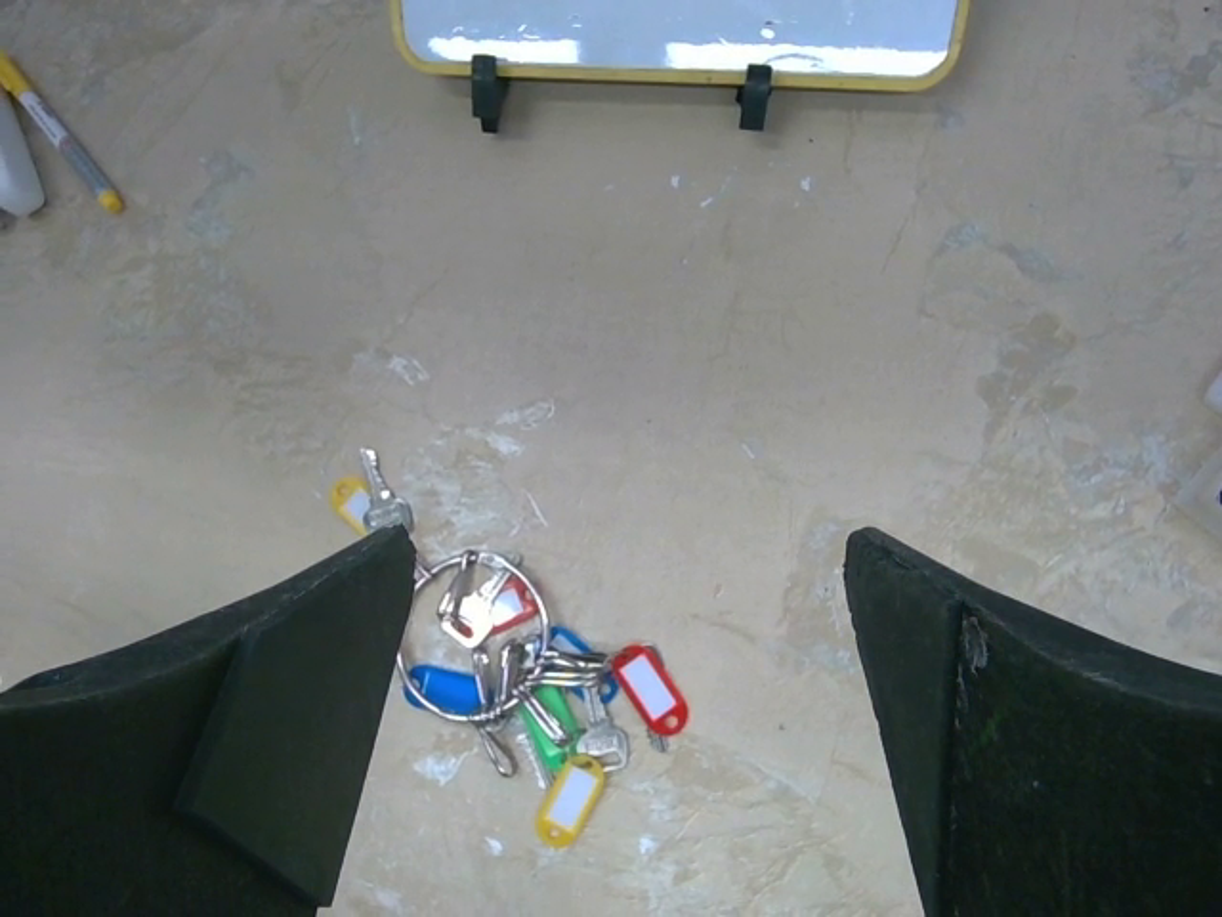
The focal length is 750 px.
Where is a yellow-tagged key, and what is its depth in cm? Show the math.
Position in the image: (569, 801)
Edges: (548, 842), (591, 760)
Size in the image = √((591 − 548)² + (842 − 760)²) = 93 px
Actual size ≈ 4.7 cm
Distance = focal length × actual size / size in the image = 750 × 4.7 / 93 = 37.9 cm
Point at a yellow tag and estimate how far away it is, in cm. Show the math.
Position in the image: (350, 497)
Edges: (350, 478), (350, 526)
Size in the image = 526 − 478 = 48 px
Actual size ≈ 2.6 cm
Distance = focal length × actual size / size in the image = 750 × 2.6 / 48 = 40.6 cm
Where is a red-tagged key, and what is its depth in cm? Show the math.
Position in the image: (638, 667)
Edges: (626, 647), (675, 732)
Size in the image = √((675 − 626)² + (732 − 647)²) = 98 px
Actual size ≈ 4.8 cm
Distance = focal length × actual size / size in the image = 750 × 4.8 / 98 = 36.7 cm
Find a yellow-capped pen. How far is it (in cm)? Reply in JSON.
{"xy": [69, 151], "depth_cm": 45.3}
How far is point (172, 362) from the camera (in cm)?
43.3
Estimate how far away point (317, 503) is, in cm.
41.0
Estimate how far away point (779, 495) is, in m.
0.385
